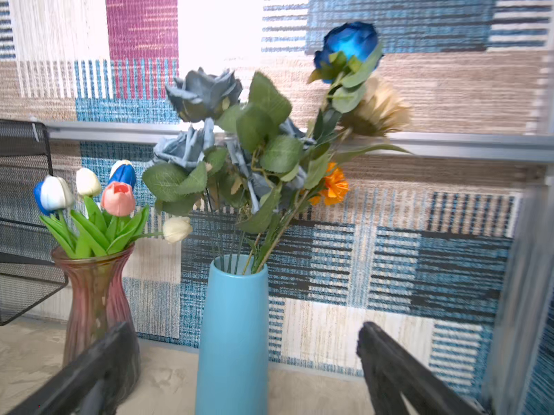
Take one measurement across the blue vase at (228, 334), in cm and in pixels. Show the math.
True size: about 8.3 cm
Opposite edges: (200, 334), (268, 335)
Size in pixels = sqrt((268 - 200)^2 + (335 - 334)^2) = 68 px
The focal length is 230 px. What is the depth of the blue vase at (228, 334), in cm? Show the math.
Distance = focal length * true size / size in pixels = 230 * 8.3 / 68 = 28.1 cm
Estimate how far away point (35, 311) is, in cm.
52.7
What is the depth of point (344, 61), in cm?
26.0
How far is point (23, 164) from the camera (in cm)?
47.6
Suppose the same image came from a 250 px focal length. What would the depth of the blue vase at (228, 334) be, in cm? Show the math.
Distance = focal length * true size / size in pixels = 250 * 8.3 / 68 = 30.5 cm
